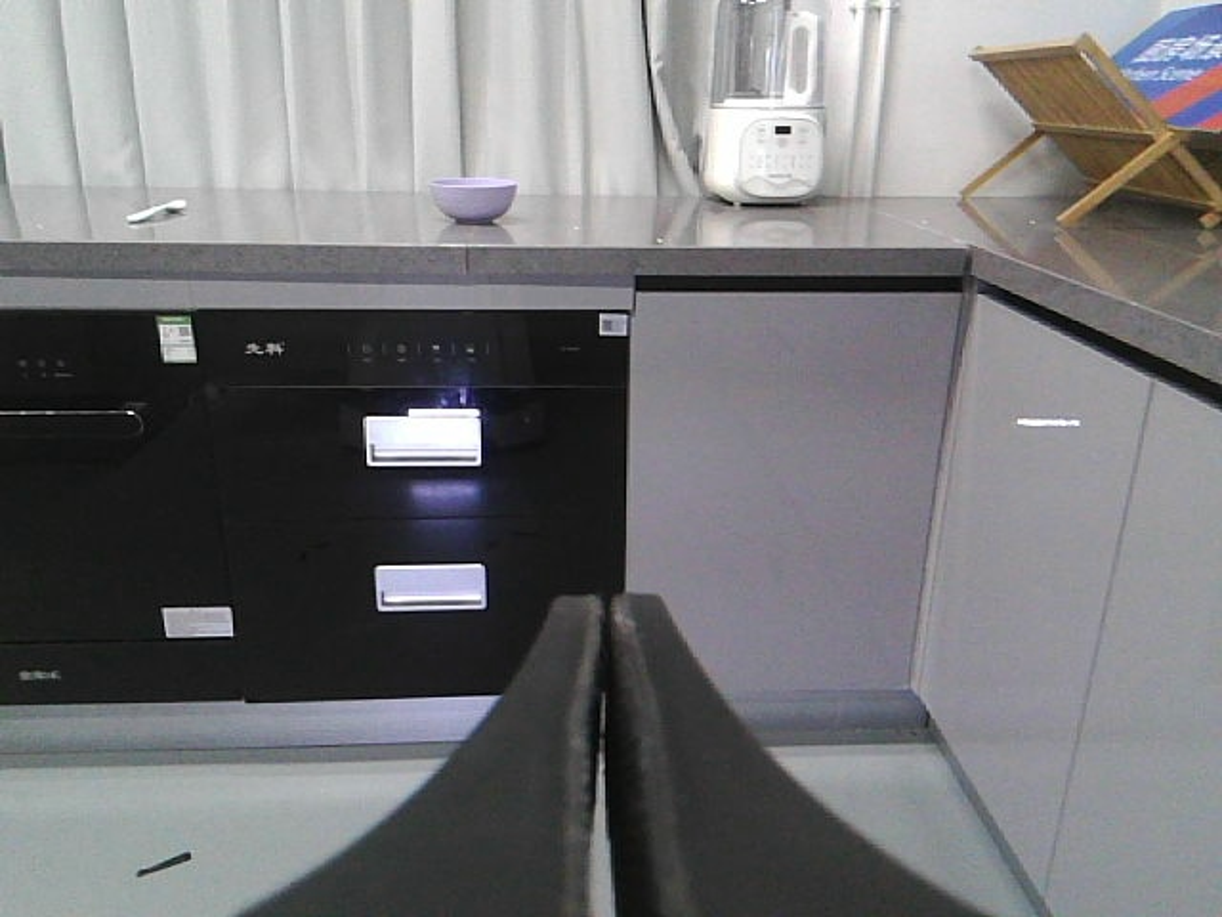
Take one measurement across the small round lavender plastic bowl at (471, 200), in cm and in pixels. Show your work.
True size: about 11.5 cm
Edge pixels: (434, 200), (512, 200)
Apparent size = 512 - 434 = 78 px
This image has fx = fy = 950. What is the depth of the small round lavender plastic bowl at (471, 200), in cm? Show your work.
Distance = focal length * true size / apparent size = 950 * 11.5 / 78 = 140.1 cm
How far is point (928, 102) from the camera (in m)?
1.83
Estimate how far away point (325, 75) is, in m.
1.77
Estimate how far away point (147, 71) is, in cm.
174.1
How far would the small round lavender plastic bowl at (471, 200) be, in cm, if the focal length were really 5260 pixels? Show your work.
Distance = focal length * true size / apparent size = 5260 * 11.5 / 78 = 775.5 cm
